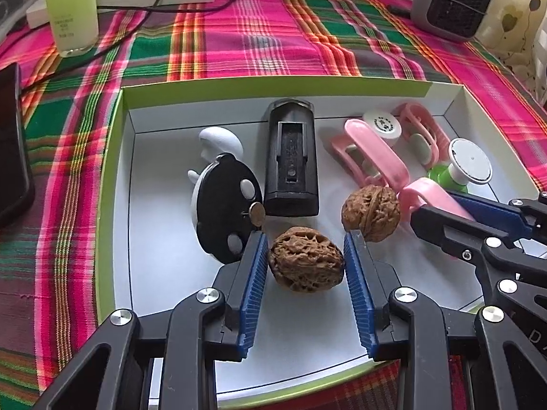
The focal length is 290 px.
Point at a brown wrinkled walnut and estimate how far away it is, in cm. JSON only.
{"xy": [304, 261], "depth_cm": 10.5}
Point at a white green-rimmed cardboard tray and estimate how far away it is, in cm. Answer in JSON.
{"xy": [152, 262], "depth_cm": 11.5}
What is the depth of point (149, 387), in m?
0.055
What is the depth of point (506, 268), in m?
0.091
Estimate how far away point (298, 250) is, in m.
0.107
